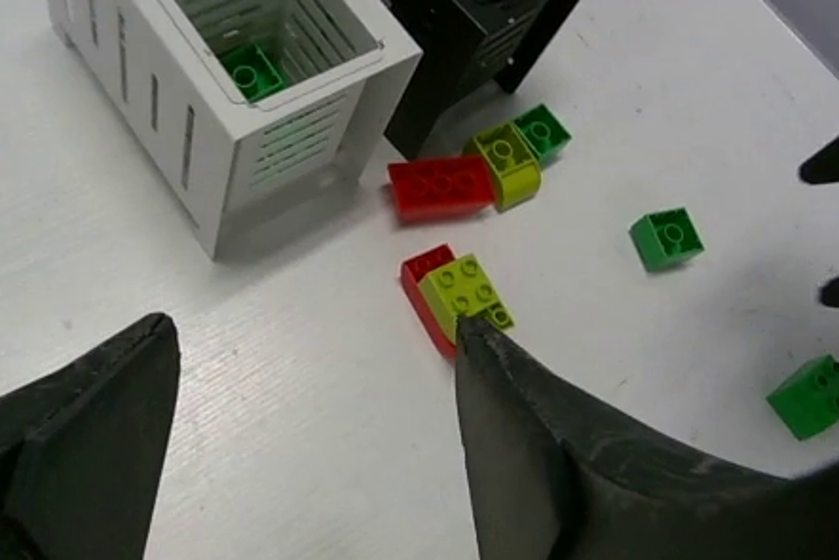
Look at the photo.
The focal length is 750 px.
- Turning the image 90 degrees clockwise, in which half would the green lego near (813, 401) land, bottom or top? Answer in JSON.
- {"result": "bottom"}
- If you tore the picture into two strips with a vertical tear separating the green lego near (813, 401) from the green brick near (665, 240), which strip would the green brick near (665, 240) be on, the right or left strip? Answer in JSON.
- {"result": "left"}
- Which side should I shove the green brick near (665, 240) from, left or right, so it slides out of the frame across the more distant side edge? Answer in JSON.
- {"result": "right"}
